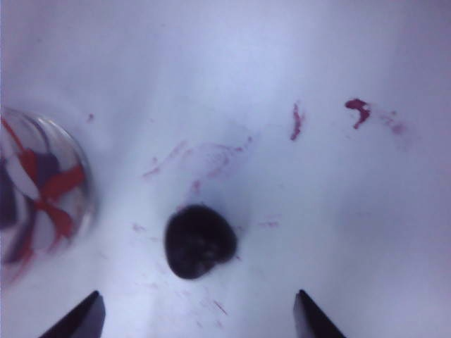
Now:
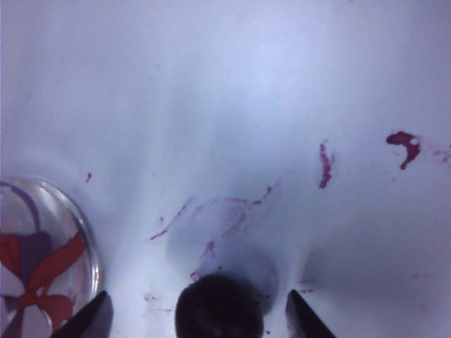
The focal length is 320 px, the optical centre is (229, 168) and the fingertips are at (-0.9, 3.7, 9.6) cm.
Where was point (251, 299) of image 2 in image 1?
[229, 225]
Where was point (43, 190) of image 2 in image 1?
[48, 124]
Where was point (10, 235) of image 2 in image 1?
[28, 149]
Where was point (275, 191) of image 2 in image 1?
[255, 141]
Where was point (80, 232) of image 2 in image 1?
[80, 166]
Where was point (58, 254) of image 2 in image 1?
[64, 176]
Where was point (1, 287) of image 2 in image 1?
[22, 187]
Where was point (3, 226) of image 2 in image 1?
[22, 141]
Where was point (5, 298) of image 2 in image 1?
[25, 197]
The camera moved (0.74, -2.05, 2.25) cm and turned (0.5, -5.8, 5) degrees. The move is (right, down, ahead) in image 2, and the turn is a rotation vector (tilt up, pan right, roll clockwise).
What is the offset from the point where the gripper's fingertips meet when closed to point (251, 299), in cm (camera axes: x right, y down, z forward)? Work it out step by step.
Same point in image 1: (229, 225)
Lens distortion: small
With the camera's turn undone = (229, 225) rotated by (-0.5, 5.8, -5) degrees = (267, 227)
Disparity in y = 227 - 299 = -72 px
Pixels from centre = 227 - 168 = 59 px
Depth = (focal length * move down - pixels from centre * move ahead) / disparity = (320 * (-2.05) - 59 * 2.25) / (-72) = (-656 - 132.75) / (-72) = -788.75 / (-72) = 11.0 cm
Right of the camera = (x - centre x) * depth / focal length = (251 - 229) * 11.0 / 320 = 0.8 cm
Down from the camera = (y - centre y) * depth / focal length = (299 - 168) * 11.0 / 320 = 4.5 cm
From the fingertips = (right, down, depth) - fingertips = (0.8, 4.5, 11.0) - (-0.9, 3.7, 9.6) = (1.7, 0.8, 1.4) cm
Between the fingers? maybe
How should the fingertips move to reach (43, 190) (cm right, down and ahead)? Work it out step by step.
Same point in image 1: (48, 124)
Lens distortion: small
With the camera's turn undone = (48, 124) rotated by (-0.5, 5.8, -5) degrees = (86, 143)
Disparity in y = 143 - 190 = -47 px
Pixels from centre = 143 - 168 = -25 px
Depth = (focal length * move down - pixels from centre * move ahead) / disparity = (320 * (-2.05) - (-25) * 2.25) / (-47) = (-656 - (-56.25)) / (-47) = -599.75 / (-47) = 12.8 cm
Right of the camera = (x - centre x) * depth / focal length = (43 - 229) * 12.8 / 320 = -7.4 cm
Down from the camera = (y - centre y) * depth / focal length = (190 - 168) * 12.8 / 320 = 0.9 cm
From the fingertips = (right, down, depth) - fingertips = (-7.4, 0.9, 12.8) - (-0.9, 3.7, 9.6) = (-6.5, -2.8, 3.2) cm
Between the fingers? no
